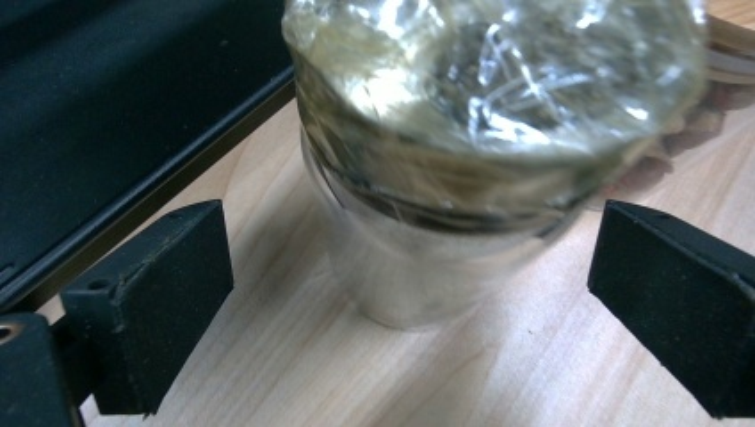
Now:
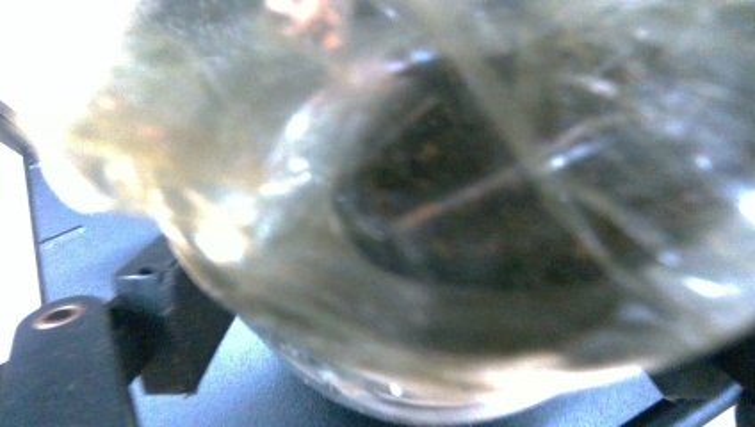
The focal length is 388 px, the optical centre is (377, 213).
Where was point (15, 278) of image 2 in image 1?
out of view
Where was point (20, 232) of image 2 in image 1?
out of view
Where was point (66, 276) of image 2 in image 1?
out of view
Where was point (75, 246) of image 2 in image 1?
out of view
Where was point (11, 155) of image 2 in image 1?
out of view
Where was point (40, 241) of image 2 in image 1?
out of view
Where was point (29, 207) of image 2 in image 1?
out of view
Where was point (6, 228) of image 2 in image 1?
out of view
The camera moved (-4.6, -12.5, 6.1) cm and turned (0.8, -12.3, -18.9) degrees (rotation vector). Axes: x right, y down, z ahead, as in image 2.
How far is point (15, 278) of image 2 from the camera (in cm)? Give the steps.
In image 1: out of view, so can't triangulate
Estimated depth ~ 13.6 cm
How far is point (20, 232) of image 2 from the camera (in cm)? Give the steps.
In image 1: out of view, so can't triangulate
Estimated depth ~ 14.4 cm
